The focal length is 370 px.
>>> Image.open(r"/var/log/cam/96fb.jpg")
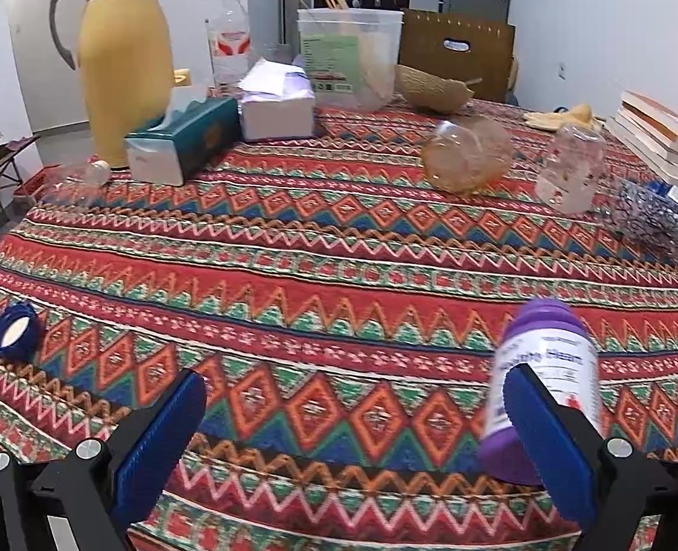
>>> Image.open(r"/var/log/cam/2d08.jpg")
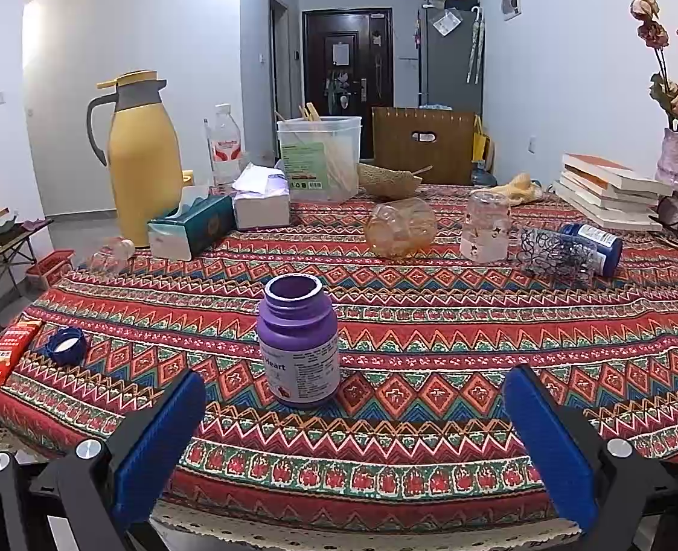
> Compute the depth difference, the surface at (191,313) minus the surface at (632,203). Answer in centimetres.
-19.5 centimetres.
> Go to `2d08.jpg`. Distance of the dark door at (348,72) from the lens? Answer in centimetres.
435.7 centimetres.
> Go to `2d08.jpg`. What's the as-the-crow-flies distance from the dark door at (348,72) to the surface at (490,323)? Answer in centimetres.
481.5 centimetres.
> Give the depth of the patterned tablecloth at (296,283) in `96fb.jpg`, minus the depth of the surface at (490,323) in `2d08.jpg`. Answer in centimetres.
-10.3 centimetres.
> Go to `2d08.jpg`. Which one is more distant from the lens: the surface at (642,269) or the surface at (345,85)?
The surface at (345,85).
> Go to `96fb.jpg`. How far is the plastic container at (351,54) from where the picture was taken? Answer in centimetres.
51.1 centimetres.
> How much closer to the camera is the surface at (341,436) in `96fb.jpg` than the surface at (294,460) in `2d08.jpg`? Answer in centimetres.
5.2 centimetres.
